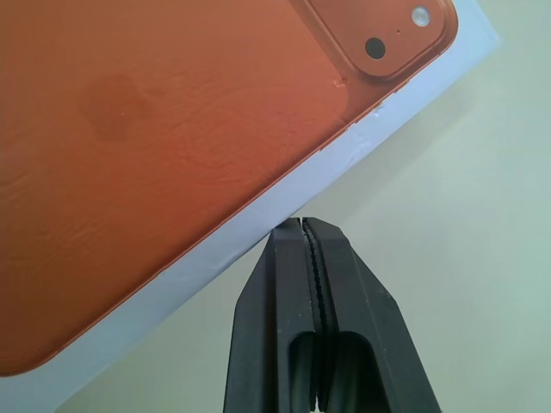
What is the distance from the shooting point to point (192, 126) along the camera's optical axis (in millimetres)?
91

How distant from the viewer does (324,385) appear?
0.064 meters

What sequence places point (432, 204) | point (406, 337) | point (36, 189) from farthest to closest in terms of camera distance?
point (432, 204), point (36, 189), point (406, 337)

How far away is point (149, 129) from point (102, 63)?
2.1 cm

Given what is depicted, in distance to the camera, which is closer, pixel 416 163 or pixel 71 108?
pixel 71 108

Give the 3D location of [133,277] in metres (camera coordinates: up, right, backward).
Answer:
(-0.018, -0.035, -0.086)

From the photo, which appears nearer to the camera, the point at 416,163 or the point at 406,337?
the point at 406,337

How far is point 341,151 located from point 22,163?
0.083 m

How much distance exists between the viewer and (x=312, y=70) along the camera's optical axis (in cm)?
10.0

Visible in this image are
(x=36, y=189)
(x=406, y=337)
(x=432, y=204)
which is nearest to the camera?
(x=406, y=337)

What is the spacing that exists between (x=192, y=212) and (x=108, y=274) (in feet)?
0.085

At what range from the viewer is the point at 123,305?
0.081 metres

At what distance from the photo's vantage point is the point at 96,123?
8.7cm

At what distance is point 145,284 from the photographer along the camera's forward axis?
0.083 metres

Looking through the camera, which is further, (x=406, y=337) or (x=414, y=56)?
(x=414, y=56)

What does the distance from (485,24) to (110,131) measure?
0.121 meters

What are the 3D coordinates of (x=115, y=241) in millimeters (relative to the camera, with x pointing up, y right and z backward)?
(-9, -39, -86)

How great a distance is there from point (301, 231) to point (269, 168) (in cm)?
1.9

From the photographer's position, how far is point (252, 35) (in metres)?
0.097

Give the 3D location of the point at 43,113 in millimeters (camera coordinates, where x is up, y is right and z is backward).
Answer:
(23, -57, -84)

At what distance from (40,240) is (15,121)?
3.0 centimetres

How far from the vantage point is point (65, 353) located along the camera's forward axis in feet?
0.257

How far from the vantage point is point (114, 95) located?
8.8 centimetres
